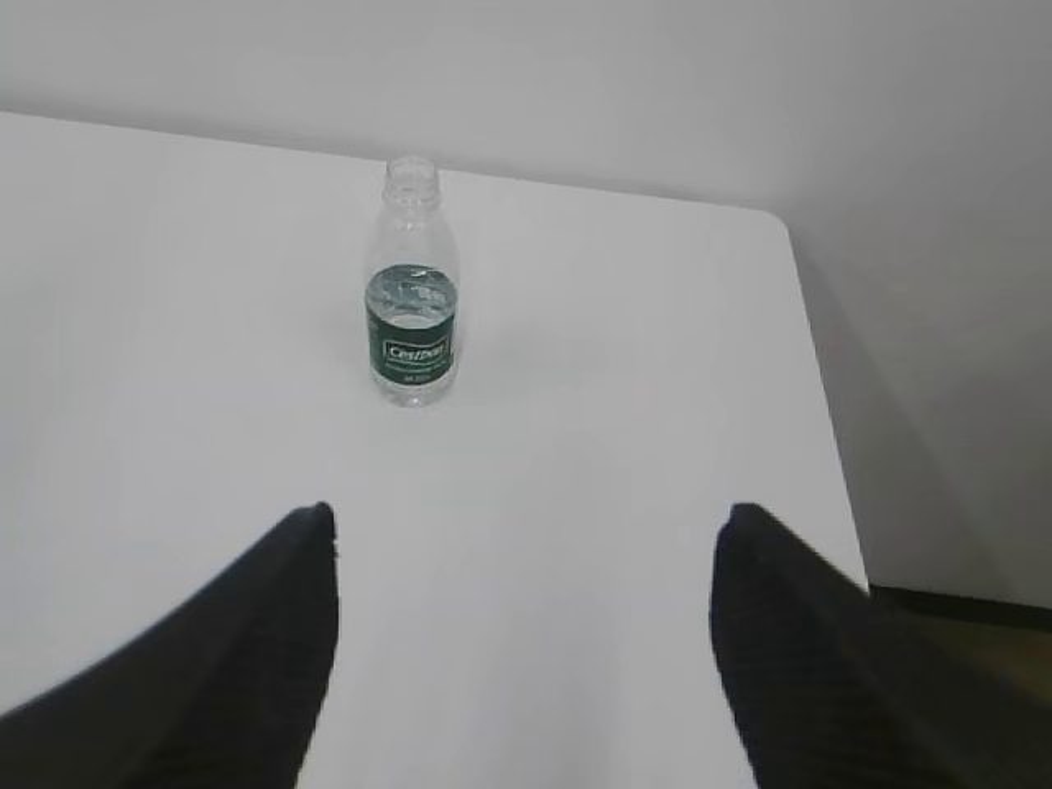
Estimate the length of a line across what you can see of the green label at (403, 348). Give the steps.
True size ~ 5.3 cm
Opposite edges: (371, 346), (453, 352)
Size in the image = sqrt((453 - 371)**2 + (352 - 346)**2) = 82 px
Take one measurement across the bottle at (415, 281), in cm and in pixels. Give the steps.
True size ~ 5.6 cm
Opposite edges: (365, 281), (459, 281)
Size in the image = 459 - 365 = 94 px
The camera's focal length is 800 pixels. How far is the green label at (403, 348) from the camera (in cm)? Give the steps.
Distance = focal length * true size / size in the image = 800 * 5.3 / 82 = 51.7 cm
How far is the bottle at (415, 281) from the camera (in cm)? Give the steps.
Distance = focal length * true size / size in the image = 800 * 5.6 / 94 = 47.7 cm
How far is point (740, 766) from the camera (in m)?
0.417
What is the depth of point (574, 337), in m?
0.612
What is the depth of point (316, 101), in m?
0.714
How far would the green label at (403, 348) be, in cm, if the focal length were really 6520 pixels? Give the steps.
Distance = focal length * true size / size in the image = 6520 * 5.3 / 82 = 421.4 cm
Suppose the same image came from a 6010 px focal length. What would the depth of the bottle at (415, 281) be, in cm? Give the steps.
Distance = focal length * true size / size in the image = 6010 * 5.6 / 94 = 358.0 cm
